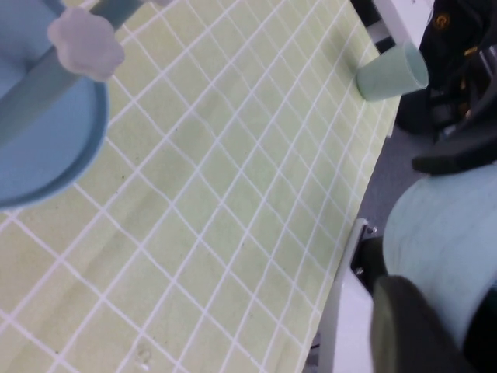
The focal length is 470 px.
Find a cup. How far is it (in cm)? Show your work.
Pixel: (397, 73)
Opposite edges: (385, 53), (397, 95)
Size in pixels = √((397 - 385)² + (95 - 53)²) = 44 px
True size ≈ 6.6 cm
Distance from the camera = focal length · true size / size in pixels = 470 · 6.6 / 44 = 70.5 cm
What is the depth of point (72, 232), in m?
0.329
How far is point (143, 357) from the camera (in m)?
0.339
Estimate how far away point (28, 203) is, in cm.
30.8
